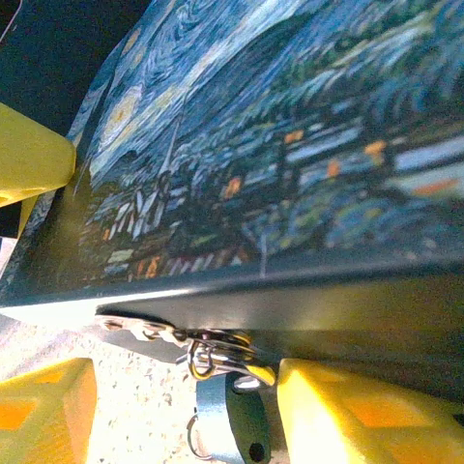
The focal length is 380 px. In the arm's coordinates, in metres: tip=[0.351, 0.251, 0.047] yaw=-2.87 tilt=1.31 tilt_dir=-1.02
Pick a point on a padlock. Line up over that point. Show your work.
Padlock: at (230, 421)
Where the gripper would land: (245, 398)
Error right in the image ≈ -0.005 m
Error up in the image ≈ -0.005 m
Image right, in the arm's axes = (cos(yaw), sin(yaw)) = (cos(-2.87), sin(-2.87)) = (-0.963, -0.268)
Image up, in the arm's axes = (-sin(yaw), cos(yaw)) = (0.268, -0.963)
Move = error right · image right + error up · image up = -0.005 · (-0.963, -0.268) + (-0.005) · (0.268, -0.963) = (0.003, 0.006) m
New position = tip + move = (0.351, 0.251) + (0.003, 0.006) = (0.354, 0.257) m
Distance to move = √(0.003² + 0.006²) = 0.007 m
Already lined up (within 0.02 m)? 0.007 < 0.02, so yes
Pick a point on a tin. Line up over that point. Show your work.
Tin: at (276, 145)
Where the gripper would land: (245, 398)
Error right in the image ≈ 0.055 m
Error up in the image ≈ 0.004 m
Image right, in the arm's axes = (cos(yaw), sin(yaw)) = (cos(-2.87), sin(-2.87)) = (-0.963, -0.268)
Image up, in the arm's axes = (-sin(yaw), cos(yaw)) = (0.268, -0.963)
Move = error right · image right + error up · image up = 0.055 · (-0.963, -0.268) + 0.004 · (0.268, -0.963) = (-0.052, -0.019) m
New position = tip + move = (0.351, 0.251) + (-0.052, -0.019) = (0.299, 0.232) m
Distance to move = √((-0.052)² + (-0.019)²) = 0.055 m
Already lined up (within 0.02 m)? 0.055 ≥ 0.02, so no
